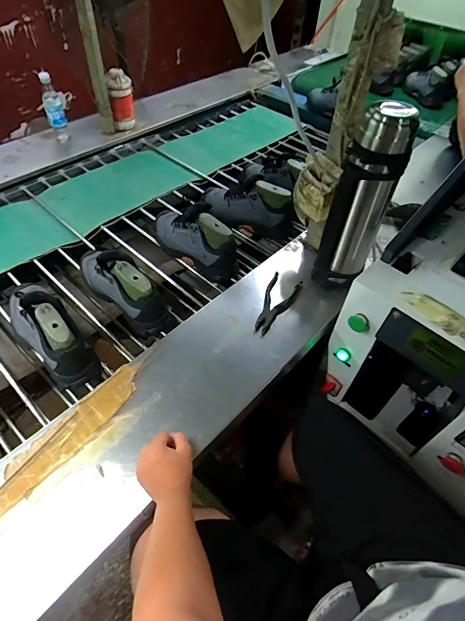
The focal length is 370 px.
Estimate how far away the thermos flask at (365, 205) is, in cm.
78.7
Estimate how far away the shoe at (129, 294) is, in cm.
86.4
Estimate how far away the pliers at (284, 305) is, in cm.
86.6
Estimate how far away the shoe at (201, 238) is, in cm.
97.7
